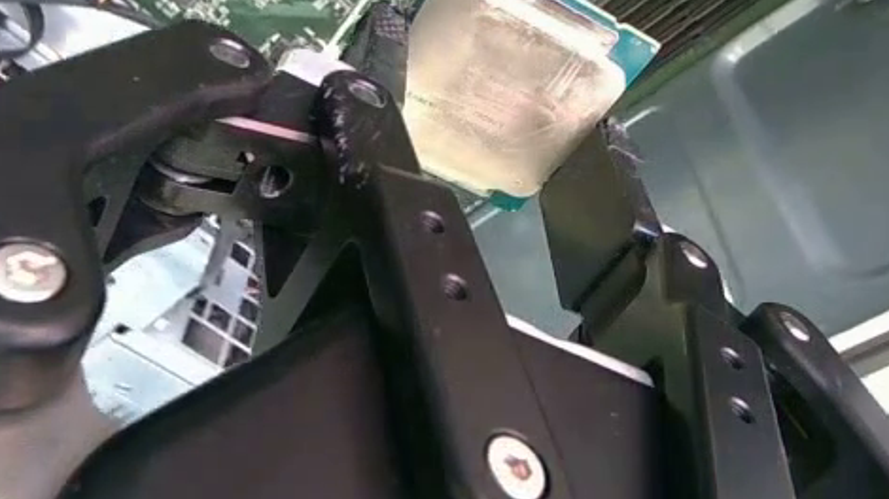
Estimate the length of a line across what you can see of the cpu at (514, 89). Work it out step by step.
Real size: about 4.1 cm
Edge pixels: (409, 30), (586, 131)
Apparent size = sqrt((586 - 409)^2 + (131 - 30)^2) = 204 px
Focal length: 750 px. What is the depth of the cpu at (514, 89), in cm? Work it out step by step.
Distance = focal length * real size / apparent size = 750 * 4.1 / 204 = 15.1 cm
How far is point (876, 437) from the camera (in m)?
0.10
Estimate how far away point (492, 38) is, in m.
0.14
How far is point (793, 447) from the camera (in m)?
0.10
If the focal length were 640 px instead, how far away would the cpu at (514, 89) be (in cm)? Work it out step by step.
Distance = focal length * real size / apparent size = 640 * 4.1 / 204 = 12.9 cm
